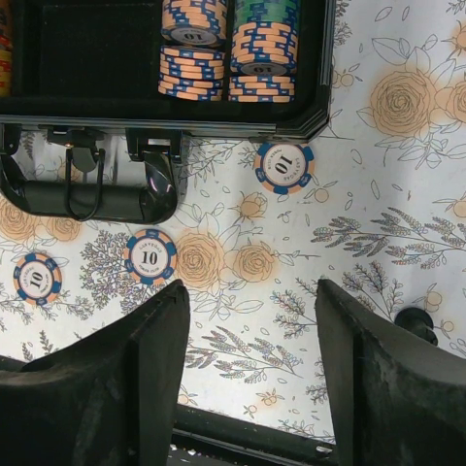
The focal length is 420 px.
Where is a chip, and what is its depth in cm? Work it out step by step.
Location: (151, 248)
Edges: (150, 229), (150, 284)
Apparent size = 284 - 229 = 55 px
Physical size ~ 4.0 cm
Depth = focal length * physical size / apparent size = 420 * 4.0 / 55 = 30.5 cm
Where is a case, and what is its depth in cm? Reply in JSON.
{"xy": [74, 48], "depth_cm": 29.1}
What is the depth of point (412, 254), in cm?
27.1
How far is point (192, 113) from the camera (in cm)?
24.5
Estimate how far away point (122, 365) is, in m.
0.079
